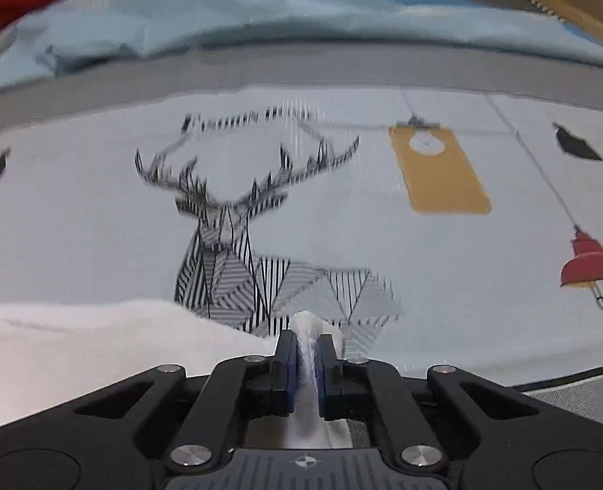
Guess how far point (503, 268) is from the lens. In mm, please. No need to be exact. -> about 215 mm
How far into the scene is point (49, 227), counting from the camera? In mm, please. No need to be exact. -> about 257 mm
hey which is further back, point (349, 14) or point (226, 179) -> point (349, 14)
